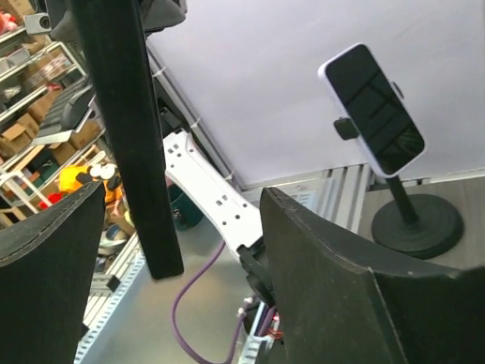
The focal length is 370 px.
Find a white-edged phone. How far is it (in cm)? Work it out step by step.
Position in the image: (391, 141)
Opposite edges: (340, 52), (406, 166)
Size in pixels = sqrt((406 - 340)**2 + (166 - 52)**2) = 132 px
Physical size ~ 15.0 cm
Distance = focal length * physical size / size in pixels = 370 * 15.0 / 132 = 42.0 cm
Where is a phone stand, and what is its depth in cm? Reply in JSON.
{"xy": [418, 225], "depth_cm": 48.8}
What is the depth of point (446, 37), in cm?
49.4
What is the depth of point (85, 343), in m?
0.708
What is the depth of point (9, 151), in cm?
338.3
